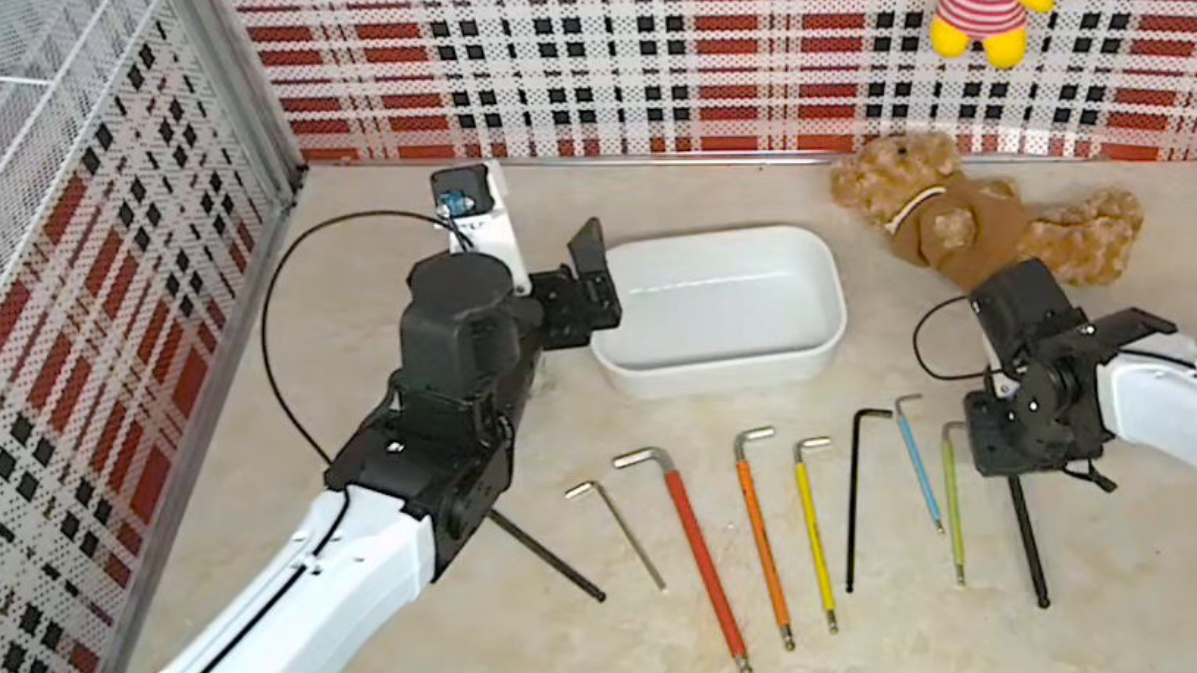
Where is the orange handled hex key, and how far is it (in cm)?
(762, 537), 94.4 cm
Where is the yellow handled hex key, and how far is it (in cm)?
(812, 519), 95.9 cm
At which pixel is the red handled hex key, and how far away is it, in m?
(685, 512), 0.959 m
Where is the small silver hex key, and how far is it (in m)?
(588, 484), 0.977 m
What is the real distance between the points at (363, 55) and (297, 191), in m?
0.195
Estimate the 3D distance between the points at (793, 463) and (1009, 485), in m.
0.195
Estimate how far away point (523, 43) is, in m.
1.174
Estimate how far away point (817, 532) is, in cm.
94.9
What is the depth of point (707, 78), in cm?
122.2
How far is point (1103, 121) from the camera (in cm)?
125.7
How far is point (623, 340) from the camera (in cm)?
108.5
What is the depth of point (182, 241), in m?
1.076
